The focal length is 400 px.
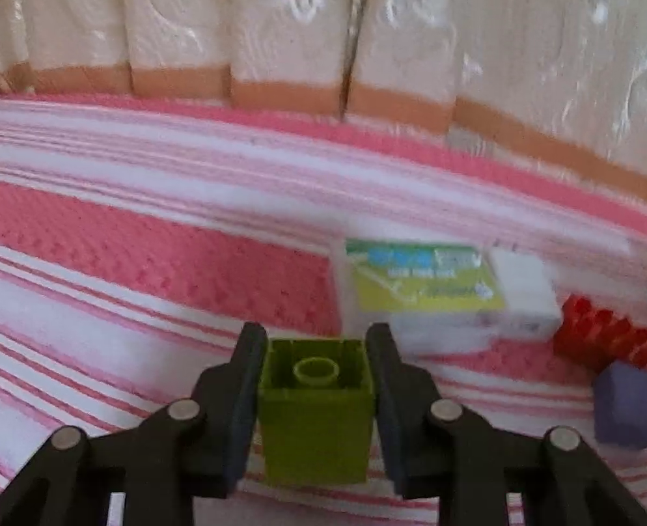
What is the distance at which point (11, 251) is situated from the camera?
0.17m

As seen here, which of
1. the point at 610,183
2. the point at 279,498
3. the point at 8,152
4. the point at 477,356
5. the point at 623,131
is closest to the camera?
the point at 279,498

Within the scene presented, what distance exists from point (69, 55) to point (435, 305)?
36.5 centimetres

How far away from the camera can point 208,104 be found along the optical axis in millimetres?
312

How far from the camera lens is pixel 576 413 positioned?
0.516 feet

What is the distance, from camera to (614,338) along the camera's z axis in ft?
0.56

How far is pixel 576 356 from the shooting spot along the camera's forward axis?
17.7cm

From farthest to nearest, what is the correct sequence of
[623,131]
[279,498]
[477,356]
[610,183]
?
1. [610,183]
2. [623,131]
3. [477,356]
4. [279,498]

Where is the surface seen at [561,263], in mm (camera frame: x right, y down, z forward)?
(163, 3, 238)

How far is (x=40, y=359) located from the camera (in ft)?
0.44

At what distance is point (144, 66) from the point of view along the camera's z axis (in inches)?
11.36

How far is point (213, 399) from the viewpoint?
8.4cm

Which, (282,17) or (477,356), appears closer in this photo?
(477,356)

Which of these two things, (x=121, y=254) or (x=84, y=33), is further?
(x=84, y=33)

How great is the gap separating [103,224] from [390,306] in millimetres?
157

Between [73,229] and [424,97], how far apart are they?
0.875 ft

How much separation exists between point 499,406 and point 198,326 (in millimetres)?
137

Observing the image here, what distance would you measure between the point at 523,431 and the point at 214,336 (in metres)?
0.14

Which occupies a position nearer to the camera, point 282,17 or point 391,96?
point 282,17

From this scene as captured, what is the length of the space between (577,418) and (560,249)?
0.446ft

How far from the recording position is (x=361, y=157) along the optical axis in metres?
0.29

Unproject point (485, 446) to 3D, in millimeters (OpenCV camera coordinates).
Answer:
(32, 36, 68)

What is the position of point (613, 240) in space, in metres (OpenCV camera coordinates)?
(0.248, -0.014, 0.274)
